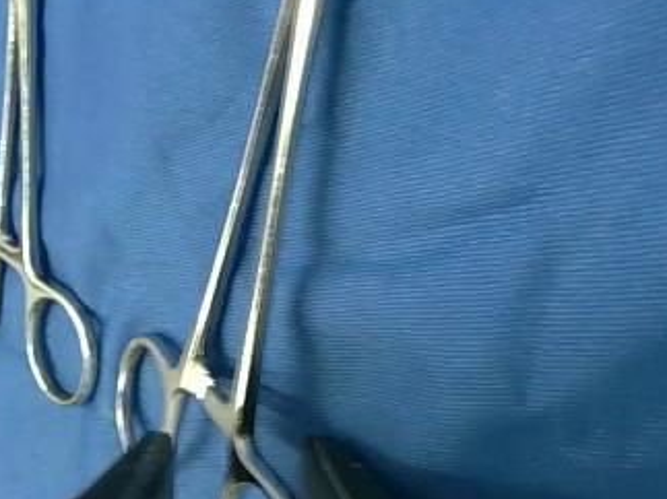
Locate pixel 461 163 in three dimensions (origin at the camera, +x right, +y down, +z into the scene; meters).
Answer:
(0.017, -0.011, 0.116)

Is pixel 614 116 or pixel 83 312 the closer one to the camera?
pixel 614 116

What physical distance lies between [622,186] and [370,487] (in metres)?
0.049

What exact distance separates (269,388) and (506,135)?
6.4cm

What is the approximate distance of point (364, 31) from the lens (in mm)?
122

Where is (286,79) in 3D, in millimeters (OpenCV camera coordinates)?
(-8, -26, 130)

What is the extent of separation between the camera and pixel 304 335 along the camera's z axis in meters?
0.140

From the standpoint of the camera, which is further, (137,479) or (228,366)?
(228,366)

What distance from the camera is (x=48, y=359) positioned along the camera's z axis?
19.8 cm

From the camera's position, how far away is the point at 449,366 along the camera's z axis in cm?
12.2

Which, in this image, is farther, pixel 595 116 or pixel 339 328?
pixel 339 328

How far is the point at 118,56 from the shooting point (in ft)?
0.520

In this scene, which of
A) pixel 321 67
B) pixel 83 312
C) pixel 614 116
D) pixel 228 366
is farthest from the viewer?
pixel 83 312

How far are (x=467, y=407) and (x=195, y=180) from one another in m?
0.065

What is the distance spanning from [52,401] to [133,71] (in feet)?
0.301

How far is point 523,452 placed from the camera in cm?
11.7

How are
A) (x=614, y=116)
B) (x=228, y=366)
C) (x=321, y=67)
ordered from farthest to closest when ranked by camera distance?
(x=228, y=366) > (x=321, y=67) > (x=614, y=116)

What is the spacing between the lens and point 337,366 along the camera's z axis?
5.38 inches

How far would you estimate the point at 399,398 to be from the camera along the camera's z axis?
130 millimetres

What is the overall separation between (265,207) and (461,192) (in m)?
0.037

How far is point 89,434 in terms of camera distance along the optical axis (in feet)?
0.631

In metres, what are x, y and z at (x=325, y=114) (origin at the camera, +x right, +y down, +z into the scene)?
(-0.002, -0.021, 0.129)

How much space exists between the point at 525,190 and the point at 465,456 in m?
0.041
